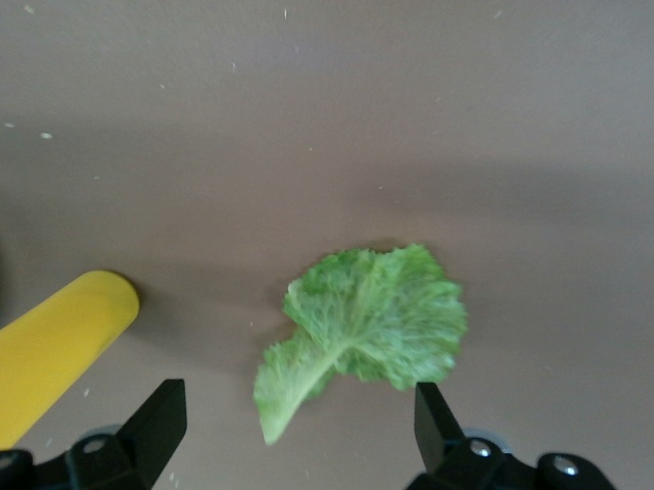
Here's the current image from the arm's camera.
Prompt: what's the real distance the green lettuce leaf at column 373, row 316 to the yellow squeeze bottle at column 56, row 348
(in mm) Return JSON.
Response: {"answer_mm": 181}

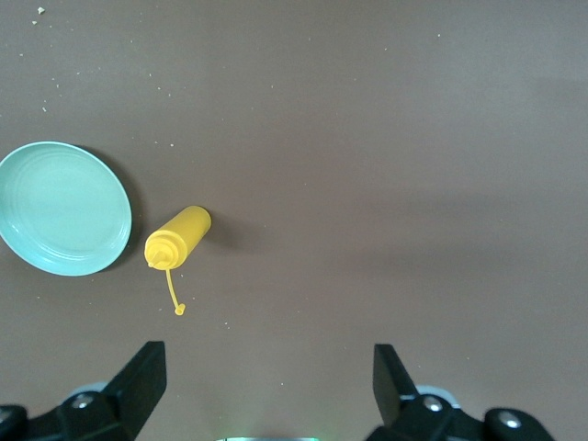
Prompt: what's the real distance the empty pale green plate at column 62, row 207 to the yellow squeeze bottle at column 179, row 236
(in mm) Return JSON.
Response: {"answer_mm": 245}

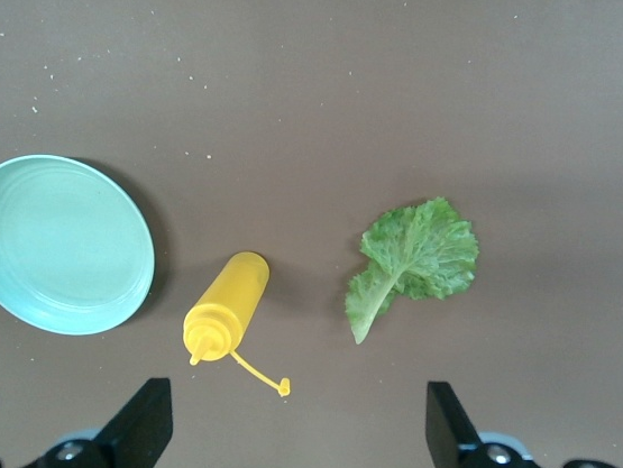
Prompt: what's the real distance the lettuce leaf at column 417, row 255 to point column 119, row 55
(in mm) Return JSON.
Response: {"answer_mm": 353}

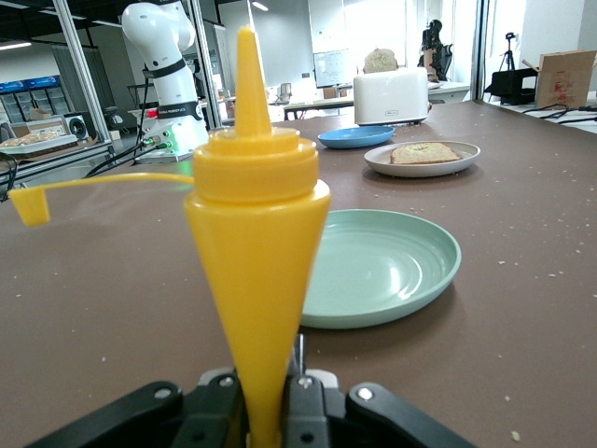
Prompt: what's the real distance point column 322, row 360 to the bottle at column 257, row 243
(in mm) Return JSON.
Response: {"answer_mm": 169}

